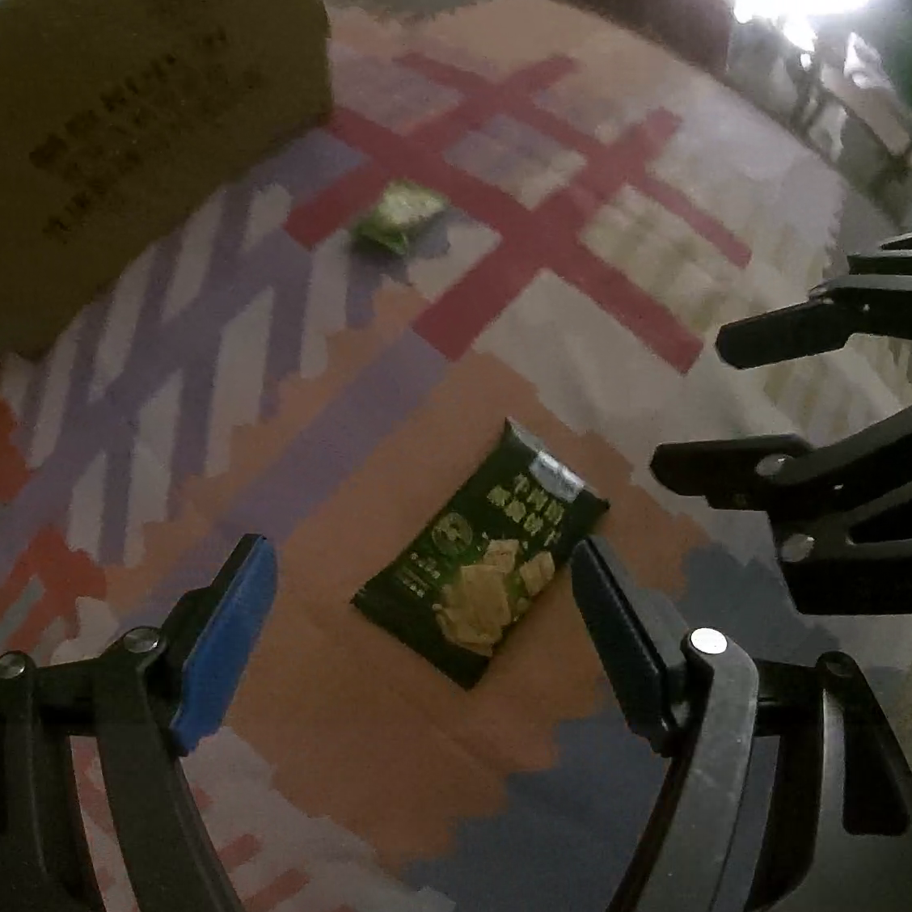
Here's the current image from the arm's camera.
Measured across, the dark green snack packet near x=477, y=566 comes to 4.6 cm.
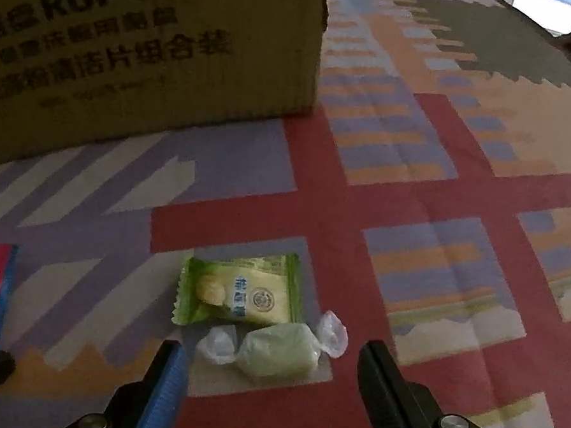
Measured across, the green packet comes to 2.4 cm.
